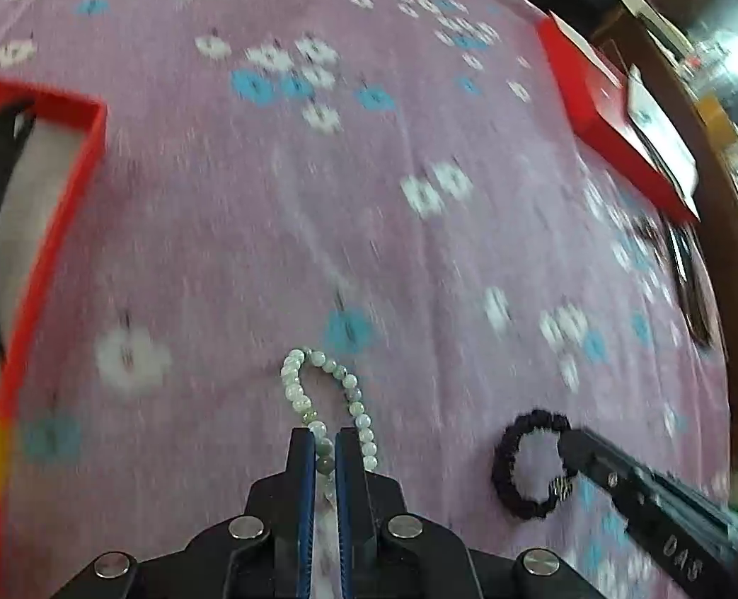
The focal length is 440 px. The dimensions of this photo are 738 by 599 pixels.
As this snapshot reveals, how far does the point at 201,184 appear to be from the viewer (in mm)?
176

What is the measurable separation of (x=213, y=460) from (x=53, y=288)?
3.50 inches

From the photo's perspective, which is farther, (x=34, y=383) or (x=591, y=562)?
(x=591, y=562)

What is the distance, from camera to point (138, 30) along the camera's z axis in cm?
19.0

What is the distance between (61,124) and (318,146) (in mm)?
128

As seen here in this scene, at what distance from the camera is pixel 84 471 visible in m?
0.116

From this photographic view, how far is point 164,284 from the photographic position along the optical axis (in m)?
0.154

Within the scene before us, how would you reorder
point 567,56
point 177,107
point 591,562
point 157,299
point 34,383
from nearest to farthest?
point 34,383, point 157,299, point 177,107, point 591,562, point 567,56

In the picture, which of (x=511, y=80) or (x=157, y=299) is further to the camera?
(x=511, y=80)

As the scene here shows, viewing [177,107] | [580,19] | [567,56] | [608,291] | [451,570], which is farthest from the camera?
[580,19]

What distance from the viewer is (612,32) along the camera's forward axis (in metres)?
0.979

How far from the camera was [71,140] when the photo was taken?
5.72 inches

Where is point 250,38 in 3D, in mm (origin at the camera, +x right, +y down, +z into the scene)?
(-68, -162, 225)

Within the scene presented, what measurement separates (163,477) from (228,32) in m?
0.243

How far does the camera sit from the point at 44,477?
10.8 cm

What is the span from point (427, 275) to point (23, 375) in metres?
0.185

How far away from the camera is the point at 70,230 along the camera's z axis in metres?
0.141

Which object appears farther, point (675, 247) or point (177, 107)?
point (675, 247)

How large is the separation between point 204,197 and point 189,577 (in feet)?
0.503

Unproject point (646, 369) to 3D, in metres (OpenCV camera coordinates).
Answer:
(0.231, 0.053, 0.304)

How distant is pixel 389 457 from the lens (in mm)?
173

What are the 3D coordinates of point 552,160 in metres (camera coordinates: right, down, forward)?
(0.156, -0.118, 0.333)

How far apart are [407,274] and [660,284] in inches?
12.69
